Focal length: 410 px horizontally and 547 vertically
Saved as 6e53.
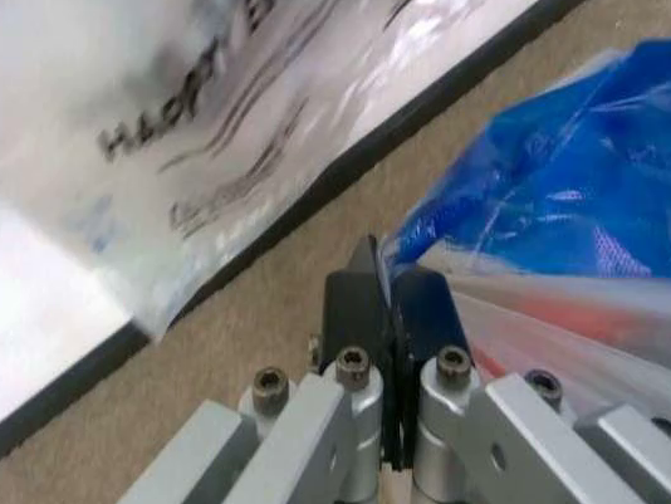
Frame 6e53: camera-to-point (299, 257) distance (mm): 495
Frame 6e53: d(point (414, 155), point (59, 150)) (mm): 386
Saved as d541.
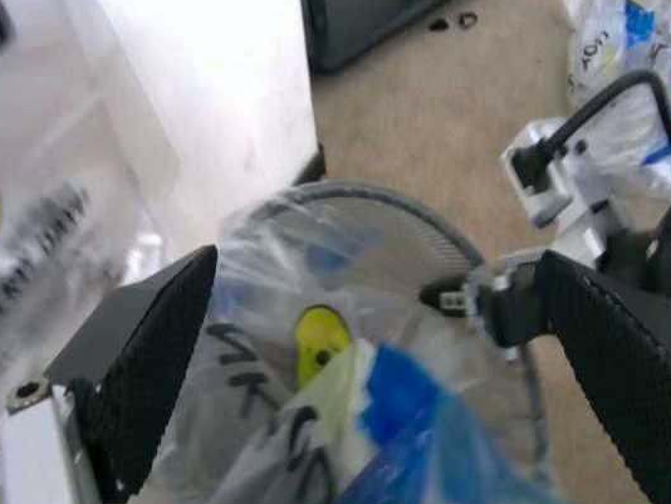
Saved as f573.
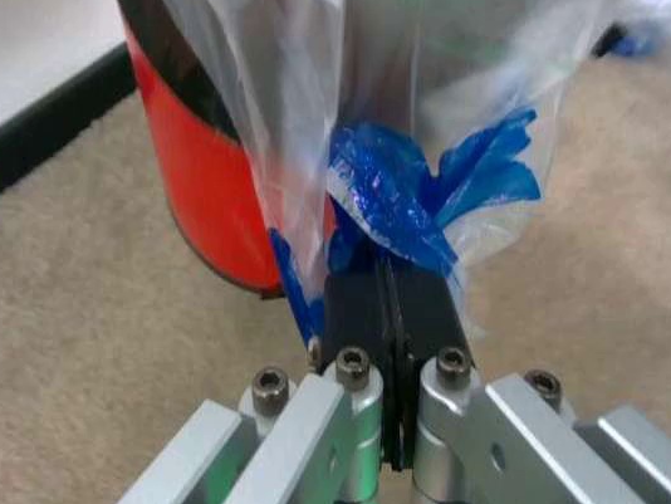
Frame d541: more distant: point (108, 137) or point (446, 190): point (446, 190)
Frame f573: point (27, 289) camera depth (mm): 430
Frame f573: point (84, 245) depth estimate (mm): 454
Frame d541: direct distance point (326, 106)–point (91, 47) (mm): 650
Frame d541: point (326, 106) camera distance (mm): 979
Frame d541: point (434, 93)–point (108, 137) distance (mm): 722
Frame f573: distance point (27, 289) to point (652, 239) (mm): 713
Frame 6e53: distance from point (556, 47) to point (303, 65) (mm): 408
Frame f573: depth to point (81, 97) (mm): 489
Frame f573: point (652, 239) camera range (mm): 487
